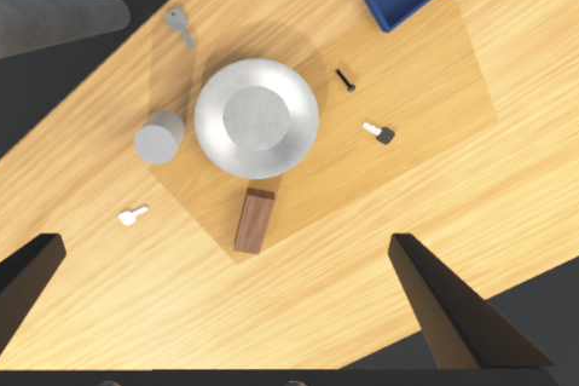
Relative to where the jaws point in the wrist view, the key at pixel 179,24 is 0.046 metres up.
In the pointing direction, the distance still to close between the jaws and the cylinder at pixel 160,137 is 0.256 metres.
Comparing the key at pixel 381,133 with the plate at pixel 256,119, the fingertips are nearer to the plate.
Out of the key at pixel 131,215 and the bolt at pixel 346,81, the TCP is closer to the bolt.
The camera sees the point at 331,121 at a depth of 0.426 metres.
